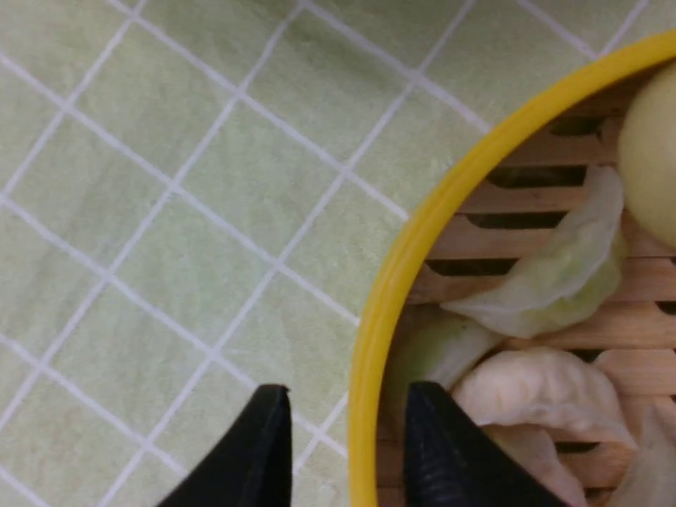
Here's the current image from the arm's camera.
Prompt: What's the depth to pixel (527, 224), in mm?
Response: 205 mm

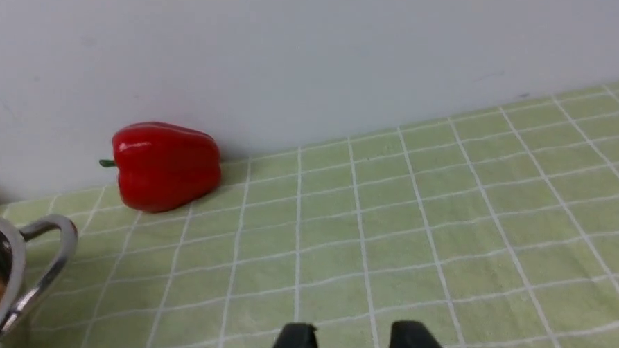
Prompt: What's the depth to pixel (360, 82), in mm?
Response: 583 mm

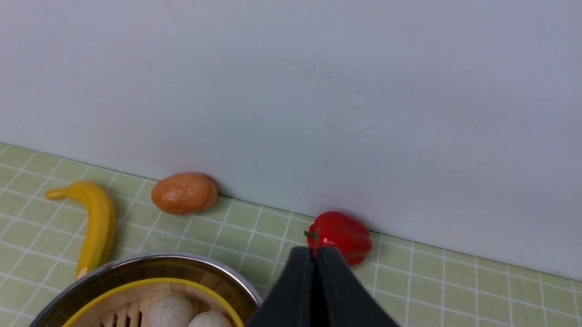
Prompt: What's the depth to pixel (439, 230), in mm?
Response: 606 mm

